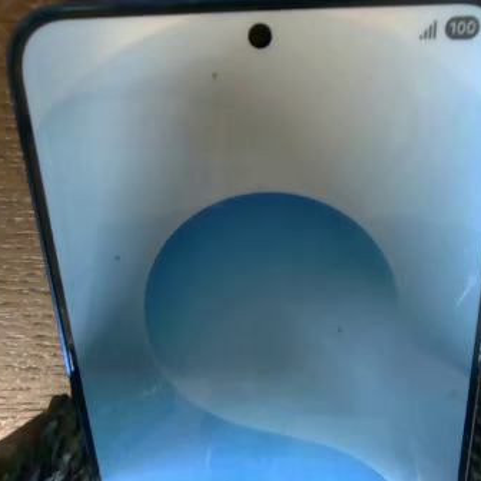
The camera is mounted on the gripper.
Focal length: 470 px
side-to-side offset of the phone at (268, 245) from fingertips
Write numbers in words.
left by one millimetre
